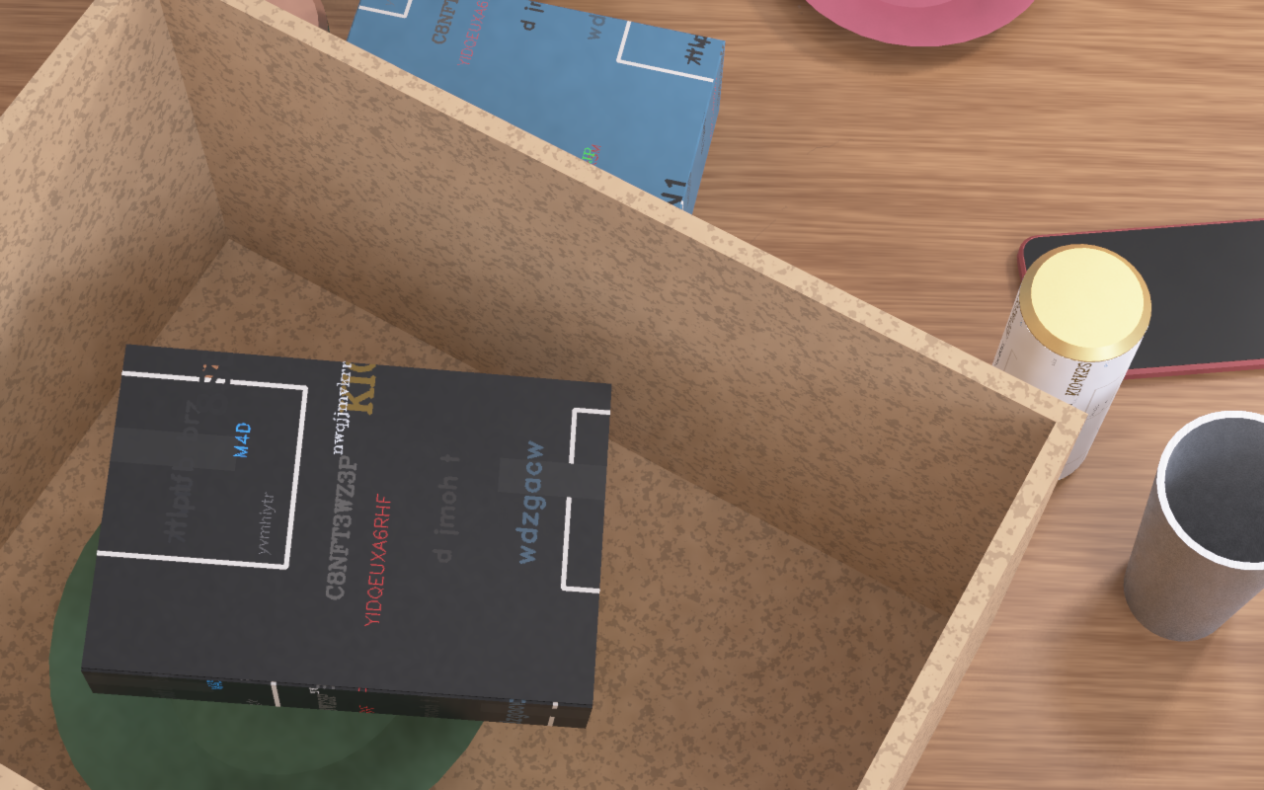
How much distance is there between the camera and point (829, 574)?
1.02 metres

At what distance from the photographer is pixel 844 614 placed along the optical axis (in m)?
1.02

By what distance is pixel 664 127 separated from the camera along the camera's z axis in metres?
1.05

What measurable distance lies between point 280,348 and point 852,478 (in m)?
0.28

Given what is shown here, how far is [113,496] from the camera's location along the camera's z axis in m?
0.86

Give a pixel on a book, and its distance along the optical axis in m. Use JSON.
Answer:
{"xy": [351, 538], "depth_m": 0.865}

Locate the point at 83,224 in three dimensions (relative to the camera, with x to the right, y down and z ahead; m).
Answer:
(-0.222, -0.069, 0.948)

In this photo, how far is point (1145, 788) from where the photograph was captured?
98.9 centimetres

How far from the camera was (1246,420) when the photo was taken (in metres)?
0.94

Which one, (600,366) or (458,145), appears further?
(600,366)

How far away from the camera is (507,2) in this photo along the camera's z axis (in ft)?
3.54

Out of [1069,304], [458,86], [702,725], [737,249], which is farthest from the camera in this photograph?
[458,86]

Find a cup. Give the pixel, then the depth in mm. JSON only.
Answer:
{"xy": [1214, 515], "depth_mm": 1006}

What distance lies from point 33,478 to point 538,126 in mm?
271

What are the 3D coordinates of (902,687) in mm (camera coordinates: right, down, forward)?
(116, 125, 1003)

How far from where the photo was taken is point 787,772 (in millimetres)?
986

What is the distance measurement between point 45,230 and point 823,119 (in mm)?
388

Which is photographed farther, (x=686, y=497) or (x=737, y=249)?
(x=686, y=497)

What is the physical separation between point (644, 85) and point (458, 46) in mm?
87
